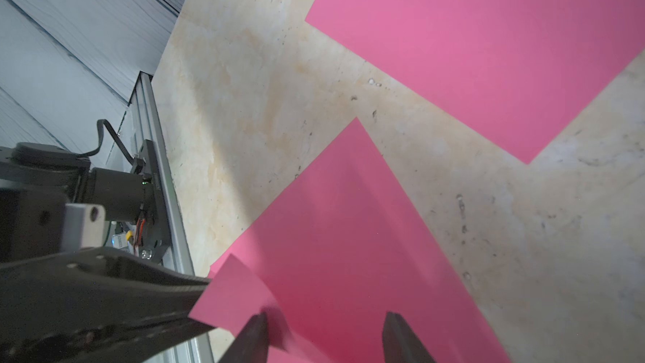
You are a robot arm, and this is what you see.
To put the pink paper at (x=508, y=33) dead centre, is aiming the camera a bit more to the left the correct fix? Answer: no
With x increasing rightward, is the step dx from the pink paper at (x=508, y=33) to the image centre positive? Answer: no
